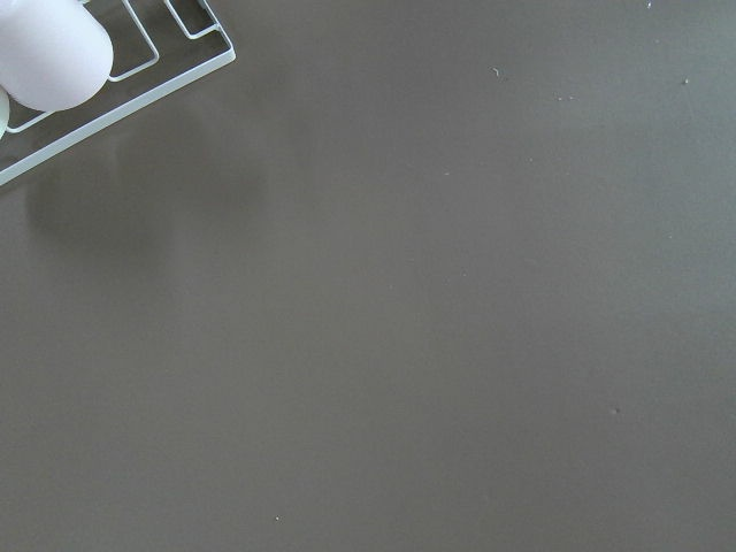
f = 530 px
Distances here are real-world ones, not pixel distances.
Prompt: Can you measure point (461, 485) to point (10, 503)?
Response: 330 millimeters

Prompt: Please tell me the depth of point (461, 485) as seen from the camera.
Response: 408 millimeters

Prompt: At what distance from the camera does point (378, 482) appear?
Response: 404 millimeters

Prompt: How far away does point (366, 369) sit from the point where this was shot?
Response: 417 millimeters

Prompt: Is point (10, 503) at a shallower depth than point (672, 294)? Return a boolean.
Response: true

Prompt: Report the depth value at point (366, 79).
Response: 457 millimeters

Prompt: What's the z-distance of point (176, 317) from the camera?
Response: 413 millimeters

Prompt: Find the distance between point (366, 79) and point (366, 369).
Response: 244 millimeters

